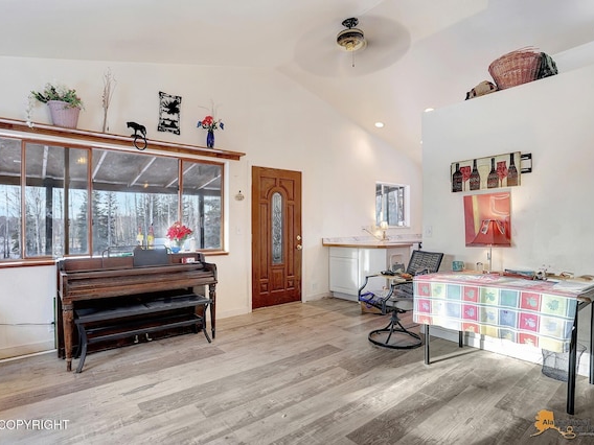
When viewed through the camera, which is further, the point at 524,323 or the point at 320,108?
the point at 320,108

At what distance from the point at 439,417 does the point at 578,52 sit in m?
4.01

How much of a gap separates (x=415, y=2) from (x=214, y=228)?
3392 mm

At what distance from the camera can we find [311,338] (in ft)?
11.7

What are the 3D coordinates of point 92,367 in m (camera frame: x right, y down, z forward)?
(-1.77, 1.25, 2.85)

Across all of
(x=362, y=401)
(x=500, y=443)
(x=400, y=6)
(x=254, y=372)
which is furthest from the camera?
(x=400, y=6)

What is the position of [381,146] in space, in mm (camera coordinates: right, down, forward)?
(1625, -1469, 6503)

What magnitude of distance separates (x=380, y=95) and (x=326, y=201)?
1824 millimetres

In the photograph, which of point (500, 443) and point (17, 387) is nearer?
point (500, 443)

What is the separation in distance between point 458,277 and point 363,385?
3.92 ft

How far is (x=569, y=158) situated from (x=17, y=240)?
499 centimetres

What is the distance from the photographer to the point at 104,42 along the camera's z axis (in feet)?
10.2

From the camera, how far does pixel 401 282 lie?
11.1 feet

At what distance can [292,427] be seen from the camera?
6.58 feet

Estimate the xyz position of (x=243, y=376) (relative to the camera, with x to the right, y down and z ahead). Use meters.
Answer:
(-0.44, 1.24, 2.68)

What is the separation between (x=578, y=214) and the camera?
277 cm

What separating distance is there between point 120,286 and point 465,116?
3784 mm

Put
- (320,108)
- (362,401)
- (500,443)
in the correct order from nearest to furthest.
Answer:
(500,443) < (362,401) < (320,108)

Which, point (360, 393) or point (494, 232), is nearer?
point (360, 393)

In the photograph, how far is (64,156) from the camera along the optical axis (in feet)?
11.0

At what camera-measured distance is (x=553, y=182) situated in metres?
2.91

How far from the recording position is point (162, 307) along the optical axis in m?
3.16

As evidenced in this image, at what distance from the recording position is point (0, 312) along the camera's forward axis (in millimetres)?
2996
